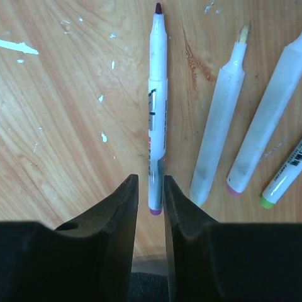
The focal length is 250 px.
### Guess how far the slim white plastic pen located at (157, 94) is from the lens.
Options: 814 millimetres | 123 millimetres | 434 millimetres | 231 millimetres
123 millimetres

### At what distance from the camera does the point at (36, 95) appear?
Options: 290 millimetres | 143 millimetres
143 millimetres

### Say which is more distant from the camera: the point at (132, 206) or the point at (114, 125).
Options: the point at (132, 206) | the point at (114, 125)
the point at (114, 125)

